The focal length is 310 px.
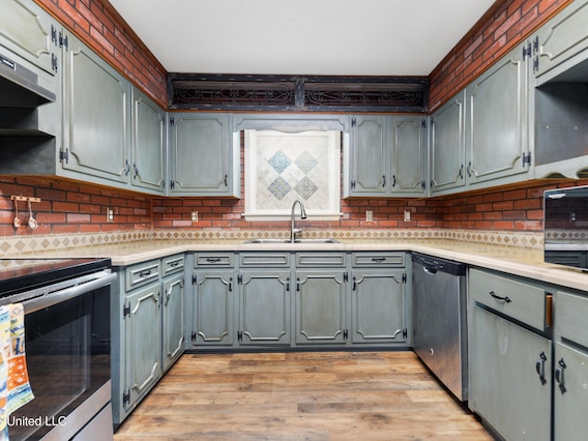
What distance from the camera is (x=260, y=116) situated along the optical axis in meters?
2.85

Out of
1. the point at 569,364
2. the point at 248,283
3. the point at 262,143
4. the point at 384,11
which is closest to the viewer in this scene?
the point at 569,364

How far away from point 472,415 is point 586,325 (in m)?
1.03

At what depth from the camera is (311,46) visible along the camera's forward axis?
2.38 meters

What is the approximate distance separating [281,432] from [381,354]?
3.88 feet

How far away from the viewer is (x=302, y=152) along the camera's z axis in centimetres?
310

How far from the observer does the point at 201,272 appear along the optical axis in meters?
2.54

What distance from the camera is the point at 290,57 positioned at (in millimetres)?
2553

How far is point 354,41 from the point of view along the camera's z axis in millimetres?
2310

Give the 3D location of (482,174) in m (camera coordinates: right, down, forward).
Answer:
(1.27, -0.31, 2.02)

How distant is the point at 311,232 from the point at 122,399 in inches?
77.9

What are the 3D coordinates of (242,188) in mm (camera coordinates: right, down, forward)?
(-503, -315, 3112)

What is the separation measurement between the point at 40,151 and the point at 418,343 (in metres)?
2.66

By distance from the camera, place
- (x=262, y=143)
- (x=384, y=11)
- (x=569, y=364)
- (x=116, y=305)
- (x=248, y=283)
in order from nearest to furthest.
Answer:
(x=569, y=364)
(x=116, y=305)
(x=384, y=11)
(x=248, y=283)
(x=262, y=143)

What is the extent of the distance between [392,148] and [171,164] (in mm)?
2029

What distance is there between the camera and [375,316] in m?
2.53

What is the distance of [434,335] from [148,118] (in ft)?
8.83

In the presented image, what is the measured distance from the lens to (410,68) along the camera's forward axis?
2723 millimetres

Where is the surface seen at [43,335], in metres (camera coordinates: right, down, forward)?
(-0.85, 0.39, 1.10)

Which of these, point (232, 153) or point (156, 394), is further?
point (232, 153)

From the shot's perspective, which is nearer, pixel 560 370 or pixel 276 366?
pixel 560 370

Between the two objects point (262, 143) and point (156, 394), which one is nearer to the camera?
point (156, 394)

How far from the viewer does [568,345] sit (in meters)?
1.06
